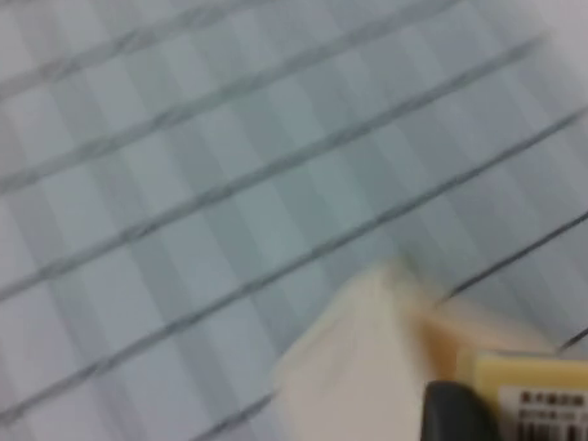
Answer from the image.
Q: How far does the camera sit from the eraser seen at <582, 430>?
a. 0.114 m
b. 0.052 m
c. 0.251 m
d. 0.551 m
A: a.
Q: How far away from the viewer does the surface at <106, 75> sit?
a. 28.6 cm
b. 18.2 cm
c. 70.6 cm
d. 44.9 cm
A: d.
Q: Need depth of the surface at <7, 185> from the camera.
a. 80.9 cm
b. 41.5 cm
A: b.
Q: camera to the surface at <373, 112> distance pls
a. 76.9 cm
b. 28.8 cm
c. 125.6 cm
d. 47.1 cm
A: d.
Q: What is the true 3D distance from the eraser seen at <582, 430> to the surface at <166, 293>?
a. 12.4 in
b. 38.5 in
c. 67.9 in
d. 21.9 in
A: a.
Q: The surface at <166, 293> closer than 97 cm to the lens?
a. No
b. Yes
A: b.
